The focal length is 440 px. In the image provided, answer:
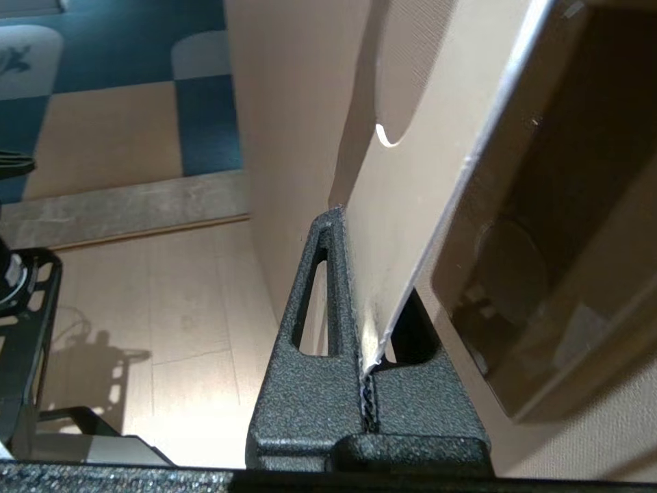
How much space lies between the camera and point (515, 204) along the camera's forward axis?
13.9 centimetres

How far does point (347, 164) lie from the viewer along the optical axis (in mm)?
344

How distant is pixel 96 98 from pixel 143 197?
0.765m

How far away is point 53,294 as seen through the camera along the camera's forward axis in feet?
1.917

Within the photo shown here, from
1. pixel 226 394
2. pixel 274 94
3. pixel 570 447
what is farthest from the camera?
pixel 226 394

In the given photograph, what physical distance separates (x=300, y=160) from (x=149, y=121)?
1482 mm

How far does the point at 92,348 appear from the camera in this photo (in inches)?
43.11

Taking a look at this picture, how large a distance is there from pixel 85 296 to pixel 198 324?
348mm

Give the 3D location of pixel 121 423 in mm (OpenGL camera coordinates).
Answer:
(-474, -404, -976)

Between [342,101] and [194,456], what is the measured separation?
0.881 meters

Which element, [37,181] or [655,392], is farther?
[37,181]

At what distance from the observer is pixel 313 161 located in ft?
1.450

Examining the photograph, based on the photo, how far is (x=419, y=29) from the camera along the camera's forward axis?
20.6 cm

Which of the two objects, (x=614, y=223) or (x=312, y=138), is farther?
(x=312, y=138)

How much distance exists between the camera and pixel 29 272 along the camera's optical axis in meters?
0.581

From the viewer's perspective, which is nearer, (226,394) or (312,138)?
(312,138)

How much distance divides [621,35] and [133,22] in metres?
2.853

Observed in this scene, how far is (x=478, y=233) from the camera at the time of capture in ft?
0.529

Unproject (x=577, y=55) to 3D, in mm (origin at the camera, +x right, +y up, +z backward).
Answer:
(58, 45, -107)

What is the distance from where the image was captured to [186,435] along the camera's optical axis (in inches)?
37.84

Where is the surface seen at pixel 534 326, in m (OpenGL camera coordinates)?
(0.064, -0.025, -0.142)

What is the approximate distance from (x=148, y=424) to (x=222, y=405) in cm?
17.0

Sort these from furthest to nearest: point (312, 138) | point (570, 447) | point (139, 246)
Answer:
point (139, 246), point (312, 138), point (570, 447)
